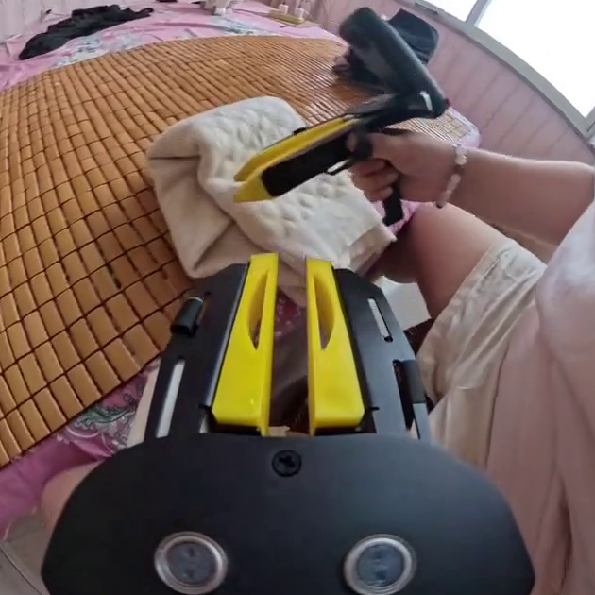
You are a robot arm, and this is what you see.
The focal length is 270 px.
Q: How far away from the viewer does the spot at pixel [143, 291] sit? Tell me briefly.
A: I'd say 0.268 meters.
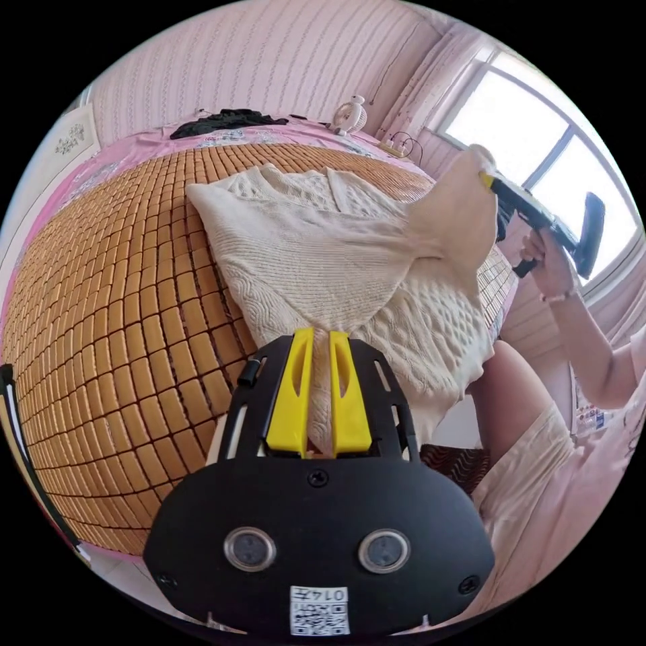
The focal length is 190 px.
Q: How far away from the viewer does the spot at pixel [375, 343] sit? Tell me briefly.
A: I'd say 0.206 meters.
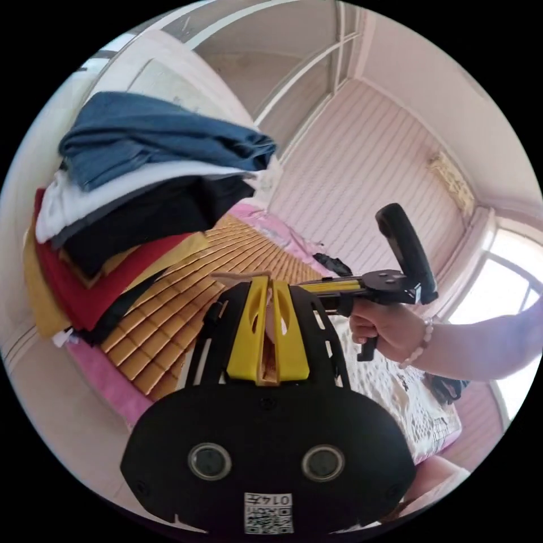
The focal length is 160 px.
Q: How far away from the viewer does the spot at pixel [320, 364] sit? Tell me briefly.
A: I'd say 0.063 meters.
